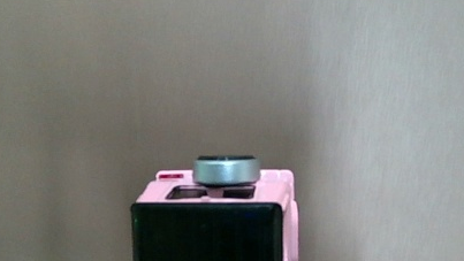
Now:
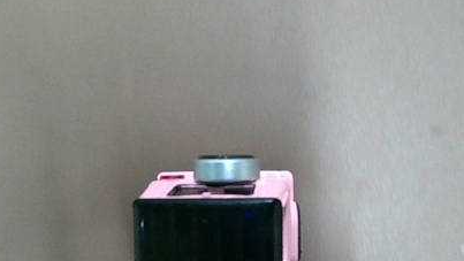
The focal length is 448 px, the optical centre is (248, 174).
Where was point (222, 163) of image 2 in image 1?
moved
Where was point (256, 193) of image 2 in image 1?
moved
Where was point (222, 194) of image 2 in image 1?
moved
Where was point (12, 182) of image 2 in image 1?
out of view
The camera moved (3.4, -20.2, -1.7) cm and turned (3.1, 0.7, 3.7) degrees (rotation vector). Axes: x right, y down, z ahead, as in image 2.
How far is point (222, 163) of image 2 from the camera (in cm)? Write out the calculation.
In image 1: it moved, so can't triangulate
Depth ≈ 12.9 cm
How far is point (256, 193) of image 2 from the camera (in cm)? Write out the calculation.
In image 1: it moved, so can't triangulate
Depth ≈ 12.1 cm
